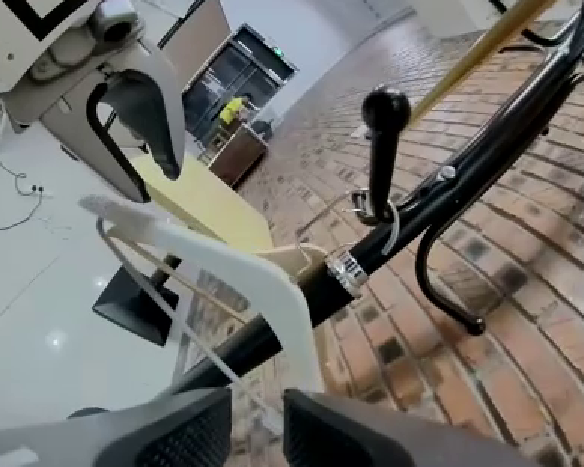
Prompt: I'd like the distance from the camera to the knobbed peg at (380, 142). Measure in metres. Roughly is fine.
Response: Approx. 0.11 metres

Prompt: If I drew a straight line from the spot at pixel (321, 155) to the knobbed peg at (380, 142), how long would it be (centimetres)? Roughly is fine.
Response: Approx. 129 centimetres

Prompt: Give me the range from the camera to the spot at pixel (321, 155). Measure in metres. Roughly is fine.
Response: Approx. 1.33 metres

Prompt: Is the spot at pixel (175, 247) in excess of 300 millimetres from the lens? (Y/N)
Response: N

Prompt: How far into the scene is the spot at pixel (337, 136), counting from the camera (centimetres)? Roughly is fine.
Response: Approx. 134 centimetres

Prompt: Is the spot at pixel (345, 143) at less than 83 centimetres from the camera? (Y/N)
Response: N

